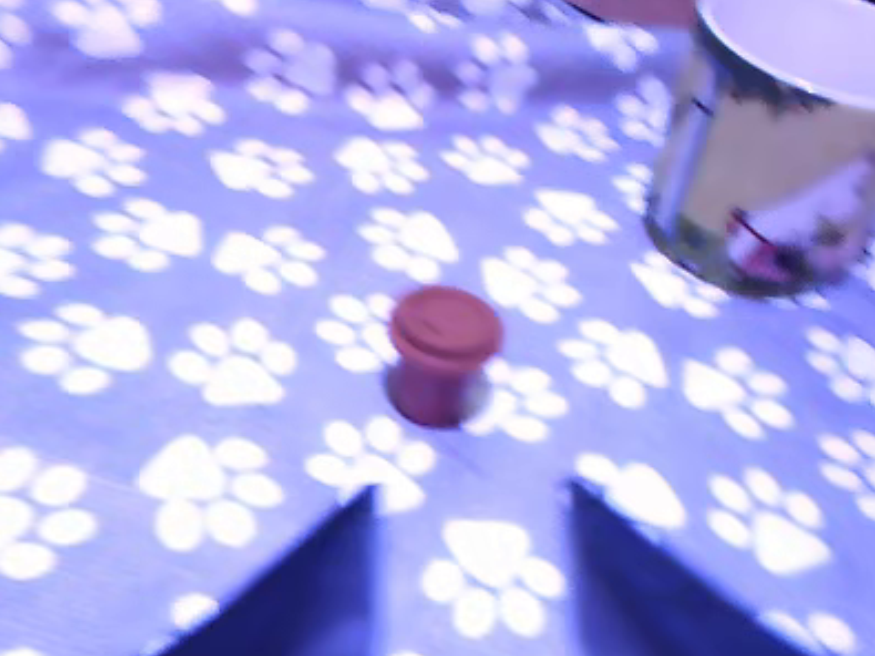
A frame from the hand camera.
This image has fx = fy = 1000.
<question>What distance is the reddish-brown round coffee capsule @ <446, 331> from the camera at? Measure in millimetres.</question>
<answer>255 millimetres</answer>
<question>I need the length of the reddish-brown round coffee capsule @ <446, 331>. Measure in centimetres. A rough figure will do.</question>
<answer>4 centimetres</answer>
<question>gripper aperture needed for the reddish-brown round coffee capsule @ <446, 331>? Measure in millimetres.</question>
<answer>25 millimetres</answer>
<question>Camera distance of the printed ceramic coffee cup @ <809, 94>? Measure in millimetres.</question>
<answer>288 millimetres</answer>
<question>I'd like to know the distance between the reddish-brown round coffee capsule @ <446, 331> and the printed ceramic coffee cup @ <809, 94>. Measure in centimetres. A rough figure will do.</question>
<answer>13 centimetres</answer>
